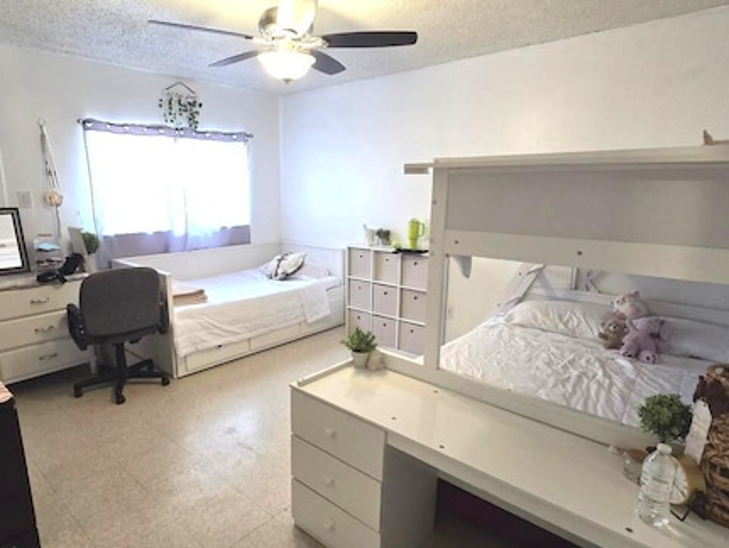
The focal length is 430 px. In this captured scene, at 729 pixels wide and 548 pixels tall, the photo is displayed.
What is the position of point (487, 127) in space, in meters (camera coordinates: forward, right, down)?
(3.51, 0.94, -1.14)

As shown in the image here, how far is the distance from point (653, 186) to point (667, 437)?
2.14 feet

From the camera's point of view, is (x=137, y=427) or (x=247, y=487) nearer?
(x=247, y=487)

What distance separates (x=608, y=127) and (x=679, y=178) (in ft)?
7.12

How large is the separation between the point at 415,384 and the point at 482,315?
2.14 m

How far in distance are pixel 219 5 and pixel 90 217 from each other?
6.92 feet

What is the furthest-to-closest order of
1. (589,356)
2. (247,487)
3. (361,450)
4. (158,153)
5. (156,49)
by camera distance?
(158,153) → (156,49) → (589,356) → (247,487) → (361,450)

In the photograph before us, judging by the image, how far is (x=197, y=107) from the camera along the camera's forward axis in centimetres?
401

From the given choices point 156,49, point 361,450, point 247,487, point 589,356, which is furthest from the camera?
point 156,49

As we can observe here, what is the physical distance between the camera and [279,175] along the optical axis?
16.2 feet

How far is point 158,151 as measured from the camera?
379cm

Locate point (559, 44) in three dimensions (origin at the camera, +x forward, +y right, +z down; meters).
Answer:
(3.13, 1.31, -1.57)

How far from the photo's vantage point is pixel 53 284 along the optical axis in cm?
280

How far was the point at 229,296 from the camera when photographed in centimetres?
357

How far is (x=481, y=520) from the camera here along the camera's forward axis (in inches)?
71.7

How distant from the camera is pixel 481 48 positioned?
10.7 ft

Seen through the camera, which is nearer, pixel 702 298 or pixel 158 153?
pixel 702 298

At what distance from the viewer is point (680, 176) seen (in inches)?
45.6

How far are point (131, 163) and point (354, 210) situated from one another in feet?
6.92

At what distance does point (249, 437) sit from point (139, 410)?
32.7 inches

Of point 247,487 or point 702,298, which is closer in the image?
point 247,487

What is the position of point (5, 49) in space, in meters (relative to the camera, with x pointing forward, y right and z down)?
(2.90, -2.59, -1.61)

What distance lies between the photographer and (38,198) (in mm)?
3148
